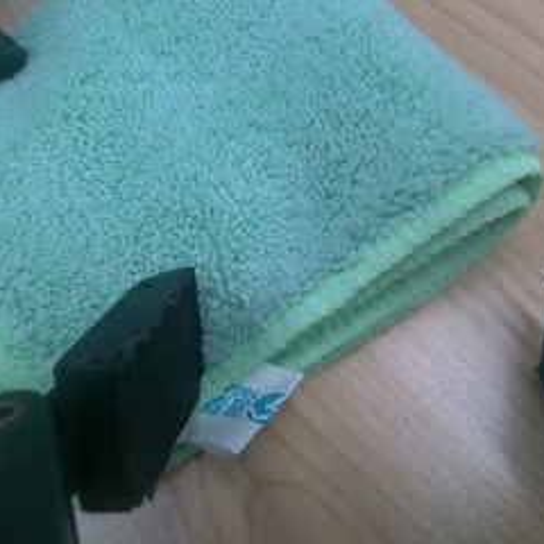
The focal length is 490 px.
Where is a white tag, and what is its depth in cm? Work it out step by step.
Pixel: (223, 427)
Edge pixels: (202, 447), (283, 367)
Size in pixels = √((283 - 202)² + (447 - 367)²) = 114 px
Real size ≈ 2.0 cm
Depth = focal length · real size / size in pixels = 490 · 2.0 / 114 = 8.6 cm
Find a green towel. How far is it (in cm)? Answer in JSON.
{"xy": [255, 141], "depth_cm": 10.0}
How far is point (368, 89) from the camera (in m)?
0.096
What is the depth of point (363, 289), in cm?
8.8
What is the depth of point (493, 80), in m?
0.138
